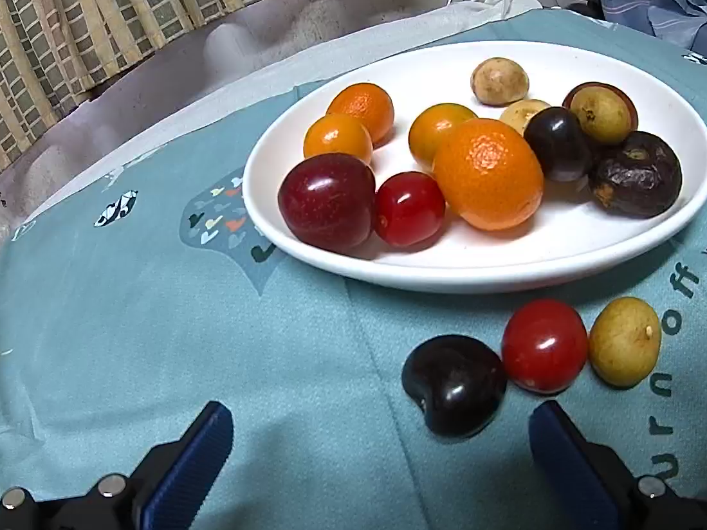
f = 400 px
Q: Would the centre of the photo get closer to the red tomato at <543, 345> if the red tomato at <543, 345> were nudged slightly leftward?
A: yes
Q: To move the red tomato at <543, 345> off the picture by the shortest route, should it be slid right or left?
A: right
Q: Would the yellow-green fruit at <625, 341> be cut away before the middle if you cropped the photo bit by bit from its right side?
A: yes
